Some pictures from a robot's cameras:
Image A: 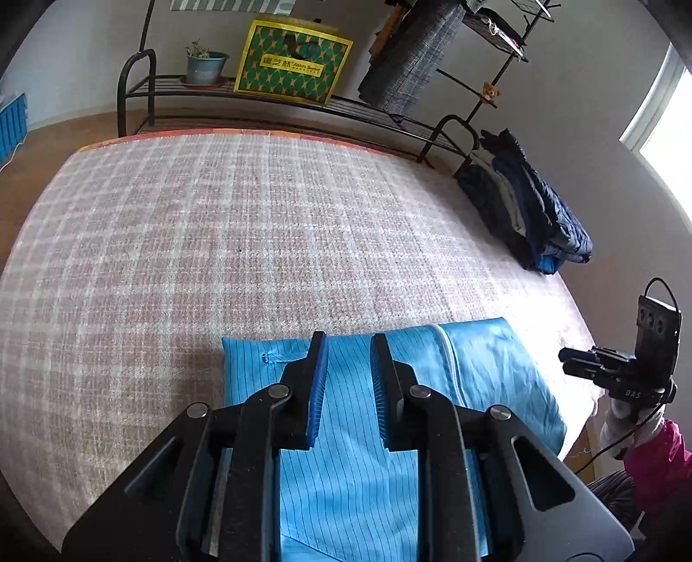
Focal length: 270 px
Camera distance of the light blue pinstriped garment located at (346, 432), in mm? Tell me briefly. 159mm or so.
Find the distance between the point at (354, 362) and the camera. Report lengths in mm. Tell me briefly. 190mm.
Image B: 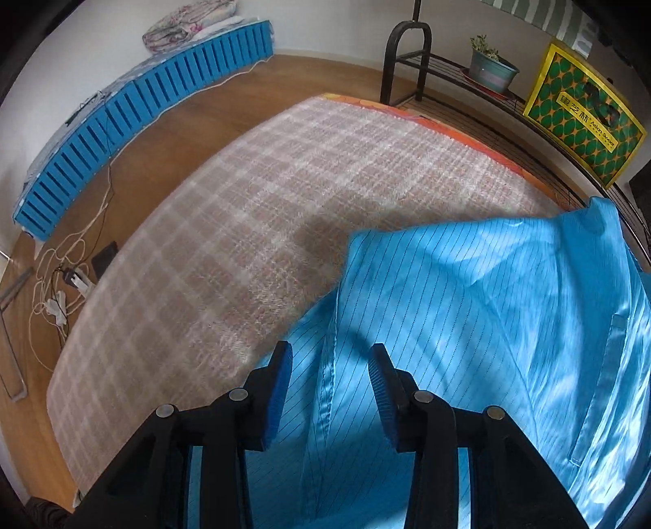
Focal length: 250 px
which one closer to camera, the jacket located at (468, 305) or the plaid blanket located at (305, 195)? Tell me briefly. The jacket.
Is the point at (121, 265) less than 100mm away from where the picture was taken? No
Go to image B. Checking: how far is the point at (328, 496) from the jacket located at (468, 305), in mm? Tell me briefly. Best guess: 133mm.
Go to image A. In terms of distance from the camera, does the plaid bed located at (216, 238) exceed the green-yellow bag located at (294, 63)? No
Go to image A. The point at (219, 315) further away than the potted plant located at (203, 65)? No
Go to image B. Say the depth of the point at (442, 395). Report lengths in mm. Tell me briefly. 113mm, roughly.
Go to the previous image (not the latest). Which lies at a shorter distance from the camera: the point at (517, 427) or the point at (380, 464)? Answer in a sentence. The point at (517, 427) is in front.
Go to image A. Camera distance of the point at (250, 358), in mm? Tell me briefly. 171mm, roughly.
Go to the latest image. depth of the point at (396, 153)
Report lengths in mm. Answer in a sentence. It's about 197mm away.
